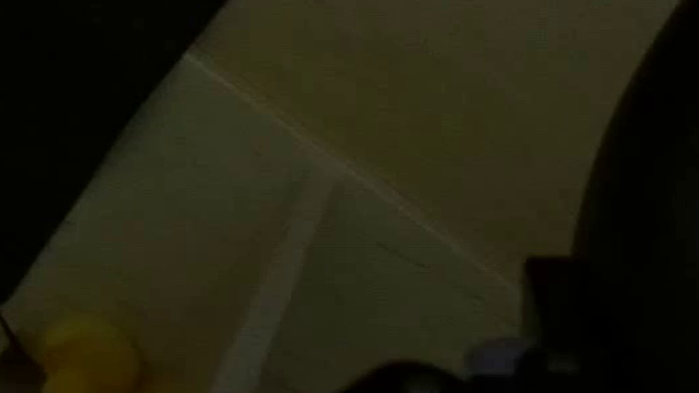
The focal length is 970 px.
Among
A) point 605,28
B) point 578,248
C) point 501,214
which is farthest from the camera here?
point 501,214

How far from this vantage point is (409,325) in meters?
0.645

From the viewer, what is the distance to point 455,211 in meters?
0.608

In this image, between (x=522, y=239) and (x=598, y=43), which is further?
(x=522, y=239)

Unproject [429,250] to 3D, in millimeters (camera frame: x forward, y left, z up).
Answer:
(620, -52, -34)

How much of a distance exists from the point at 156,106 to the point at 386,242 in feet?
0.536

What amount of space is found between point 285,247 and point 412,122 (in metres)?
0.131

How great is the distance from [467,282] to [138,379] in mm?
229

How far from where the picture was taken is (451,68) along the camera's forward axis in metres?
0.572

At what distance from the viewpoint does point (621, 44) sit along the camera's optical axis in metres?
0.550

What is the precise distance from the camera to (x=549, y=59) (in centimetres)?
56.0

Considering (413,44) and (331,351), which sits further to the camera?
(331,351)

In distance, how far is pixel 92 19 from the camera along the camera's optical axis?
0.584 m

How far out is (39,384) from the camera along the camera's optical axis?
2.214ft

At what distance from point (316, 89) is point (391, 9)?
0.067m

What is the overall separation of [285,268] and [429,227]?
154 mm

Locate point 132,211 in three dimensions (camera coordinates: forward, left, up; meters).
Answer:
(0.636, 0.137, -0.010)

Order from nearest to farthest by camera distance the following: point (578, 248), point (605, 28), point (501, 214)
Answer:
point (578, 248) → point (605, 28) → point (501, 214)

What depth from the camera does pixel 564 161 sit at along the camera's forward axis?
0.583 m

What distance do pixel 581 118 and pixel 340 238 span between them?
0.169 m

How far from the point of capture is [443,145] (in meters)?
0.592

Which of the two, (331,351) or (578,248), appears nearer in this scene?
(578,248)

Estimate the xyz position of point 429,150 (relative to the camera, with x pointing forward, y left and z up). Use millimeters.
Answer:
(594, -50, 28)
